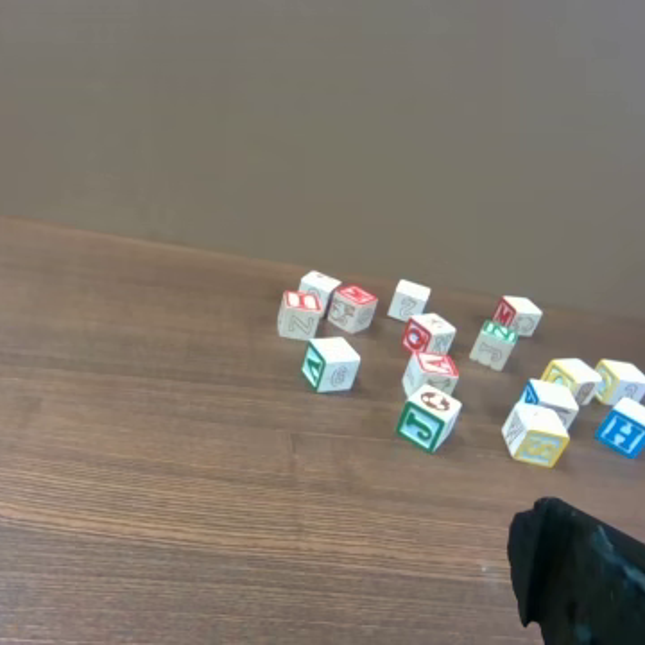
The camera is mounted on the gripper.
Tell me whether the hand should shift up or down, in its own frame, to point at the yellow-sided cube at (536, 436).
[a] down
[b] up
[a]
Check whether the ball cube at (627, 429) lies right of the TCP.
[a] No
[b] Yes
[b]
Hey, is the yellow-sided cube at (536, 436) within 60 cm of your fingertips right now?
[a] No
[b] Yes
[b]
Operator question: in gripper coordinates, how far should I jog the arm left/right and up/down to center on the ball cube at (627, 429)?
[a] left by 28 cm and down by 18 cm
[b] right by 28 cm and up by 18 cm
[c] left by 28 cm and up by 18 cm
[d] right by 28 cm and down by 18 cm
[d]
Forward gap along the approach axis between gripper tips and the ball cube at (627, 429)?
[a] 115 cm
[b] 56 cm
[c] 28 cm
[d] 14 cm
[c]
